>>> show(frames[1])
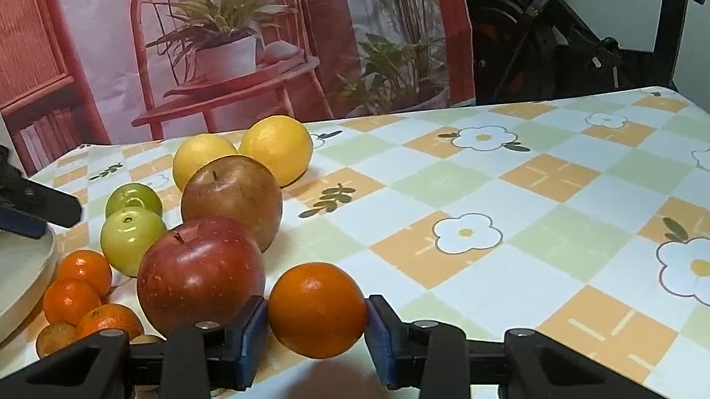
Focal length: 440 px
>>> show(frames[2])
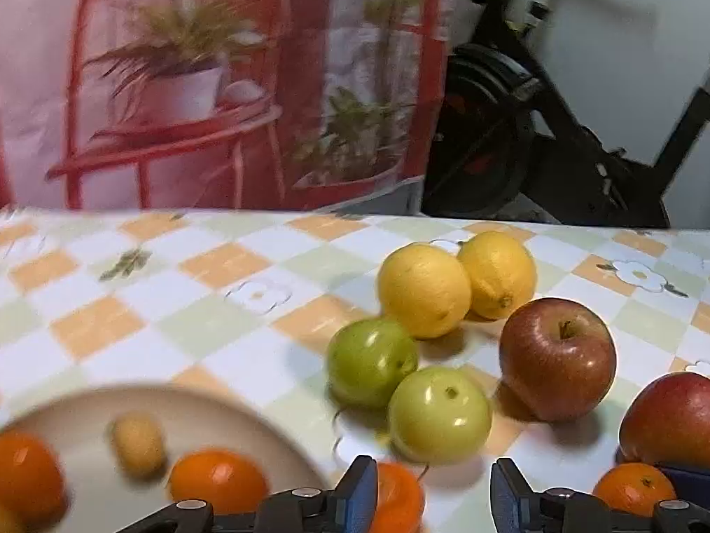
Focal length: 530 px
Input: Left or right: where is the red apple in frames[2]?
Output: right
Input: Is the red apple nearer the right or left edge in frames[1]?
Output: left
